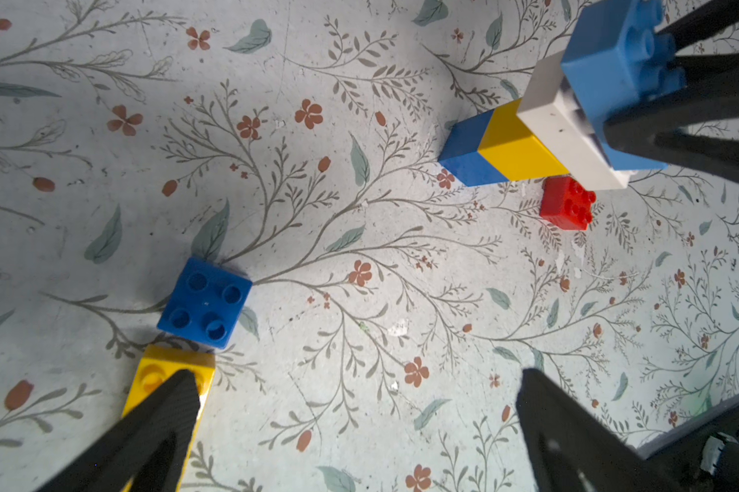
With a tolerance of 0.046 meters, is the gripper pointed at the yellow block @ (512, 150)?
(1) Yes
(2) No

(2)

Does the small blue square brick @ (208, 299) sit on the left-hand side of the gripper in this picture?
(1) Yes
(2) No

(1)

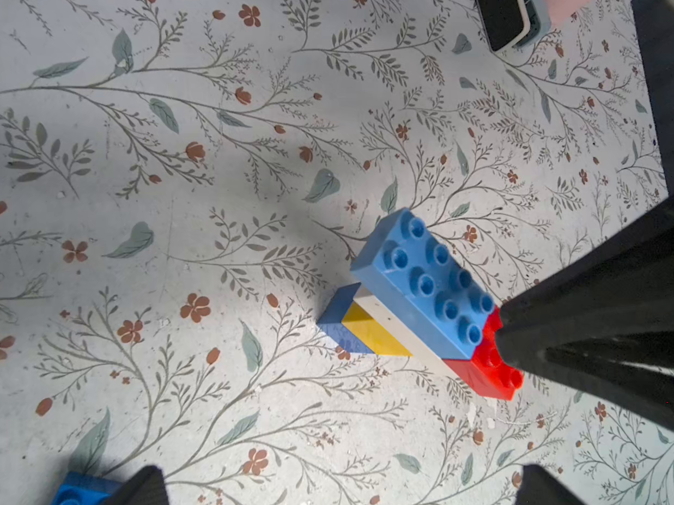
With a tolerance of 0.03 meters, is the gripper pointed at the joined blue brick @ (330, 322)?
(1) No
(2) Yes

(1)

